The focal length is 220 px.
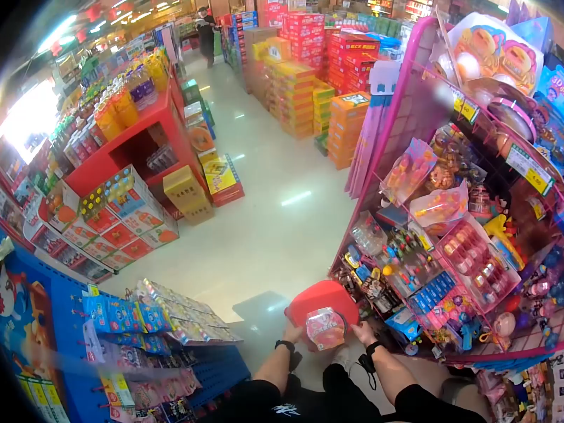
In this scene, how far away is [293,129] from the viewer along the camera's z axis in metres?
2.048

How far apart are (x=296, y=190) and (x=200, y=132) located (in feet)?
3.776

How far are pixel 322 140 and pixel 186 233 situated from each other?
4.800ft

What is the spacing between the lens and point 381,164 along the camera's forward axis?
0.548 metres

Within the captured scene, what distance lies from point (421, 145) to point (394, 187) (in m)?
0.135

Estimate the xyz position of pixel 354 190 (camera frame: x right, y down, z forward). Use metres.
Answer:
(0.222, -0.064, 0.635)

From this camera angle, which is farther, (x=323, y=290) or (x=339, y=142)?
(x=339, y=142)

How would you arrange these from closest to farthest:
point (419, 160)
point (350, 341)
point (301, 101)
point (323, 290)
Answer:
point (419, 160) → point (323, 290) → point (350, 341) → point (301, 101)

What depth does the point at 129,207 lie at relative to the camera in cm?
118.3

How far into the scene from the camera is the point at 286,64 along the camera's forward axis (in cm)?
161.9

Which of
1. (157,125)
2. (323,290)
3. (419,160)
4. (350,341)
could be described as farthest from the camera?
(157,125)

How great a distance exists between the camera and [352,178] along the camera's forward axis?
0.601 metres

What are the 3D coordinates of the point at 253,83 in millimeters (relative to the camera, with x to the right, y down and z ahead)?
(-396, -1610, 2376)

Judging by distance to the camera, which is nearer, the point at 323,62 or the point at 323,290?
the point at 323,290

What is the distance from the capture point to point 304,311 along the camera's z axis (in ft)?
2.820

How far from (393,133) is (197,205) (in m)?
1.449

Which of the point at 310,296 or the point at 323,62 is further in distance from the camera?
the point at 323,62

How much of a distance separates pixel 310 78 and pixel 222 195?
4.007 feet

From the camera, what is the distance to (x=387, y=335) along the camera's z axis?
0.998m

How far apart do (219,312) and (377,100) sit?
7.025 ft

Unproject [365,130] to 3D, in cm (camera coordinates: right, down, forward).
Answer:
(18.8, -18.8, 44.6)

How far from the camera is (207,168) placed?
1776 mm

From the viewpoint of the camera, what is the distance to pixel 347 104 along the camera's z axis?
1380 millimetres
